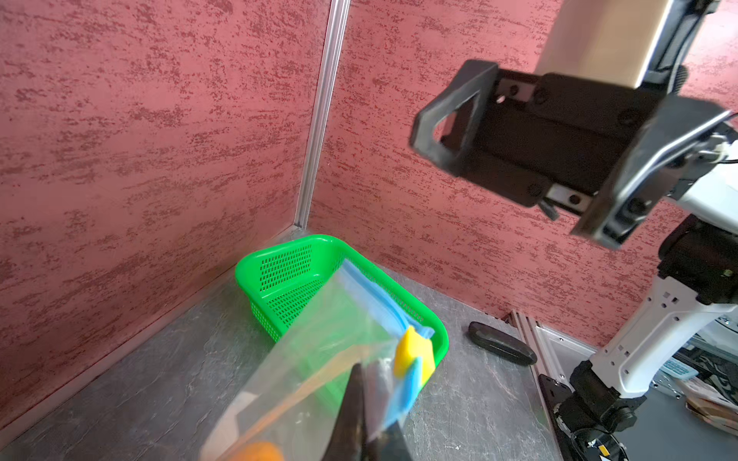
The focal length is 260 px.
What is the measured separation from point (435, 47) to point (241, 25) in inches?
17.16

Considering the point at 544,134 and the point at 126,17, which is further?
the point at 126,17

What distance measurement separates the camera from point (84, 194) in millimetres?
287

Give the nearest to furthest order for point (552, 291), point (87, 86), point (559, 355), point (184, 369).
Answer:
1. point (87, 86)
2. point (184, 369)
3. point (559, 355)
4. point (552, 291)

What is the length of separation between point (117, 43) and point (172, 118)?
91 millimetres

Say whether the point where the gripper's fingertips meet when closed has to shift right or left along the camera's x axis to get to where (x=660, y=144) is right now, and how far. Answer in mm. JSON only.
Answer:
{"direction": "right", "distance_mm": 109}

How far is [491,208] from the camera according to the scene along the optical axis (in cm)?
70.9

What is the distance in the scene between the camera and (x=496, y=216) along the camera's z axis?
71.2 centimetres

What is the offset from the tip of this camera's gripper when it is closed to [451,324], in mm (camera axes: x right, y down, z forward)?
(218, 180, 567)

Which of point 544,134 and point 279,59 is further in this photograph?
point 279,59

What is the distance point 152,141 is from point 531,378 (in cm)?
82.2

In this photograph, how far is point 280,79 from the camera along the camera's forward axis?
53.7 centimetres

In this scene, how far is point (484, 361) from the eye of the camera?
59.2 cm

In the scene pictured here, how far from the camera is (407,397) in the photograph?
0.078 metres

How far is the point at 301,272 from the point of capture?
621 millimetres

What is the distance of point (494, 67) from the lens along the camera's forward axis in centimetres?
14.7

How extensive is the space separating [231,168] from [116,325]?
0.951 feet

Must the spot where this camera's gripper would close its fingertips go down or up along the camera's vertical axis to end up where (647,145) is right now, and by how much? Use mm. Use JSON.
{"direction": "up", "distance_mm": 79}

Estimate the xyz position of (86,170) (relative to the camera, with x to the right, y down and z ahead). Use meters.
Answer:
(-0.304, -0.059, 0.280)

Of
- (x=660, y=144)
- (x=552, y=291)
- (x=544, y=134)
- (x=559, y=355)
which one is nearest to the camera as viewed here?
(x=660, y=144)

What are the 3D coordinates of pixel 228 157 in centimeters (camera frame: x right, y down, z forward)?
(-25.2, -12.3, 47.5)

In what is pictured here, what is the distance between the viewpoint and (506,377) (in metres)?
0.571

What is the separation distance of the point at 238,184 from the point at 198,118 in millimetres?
156

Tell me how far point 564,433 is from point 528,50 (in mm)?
734

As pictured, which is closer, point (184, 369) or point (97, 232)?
point (97, 232)

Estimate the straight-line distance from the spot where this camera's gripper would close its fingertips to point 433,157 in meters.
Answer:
0.103

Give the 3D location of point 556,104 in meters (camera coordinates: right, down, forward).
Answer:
(0.105, -0.064, 0.142)
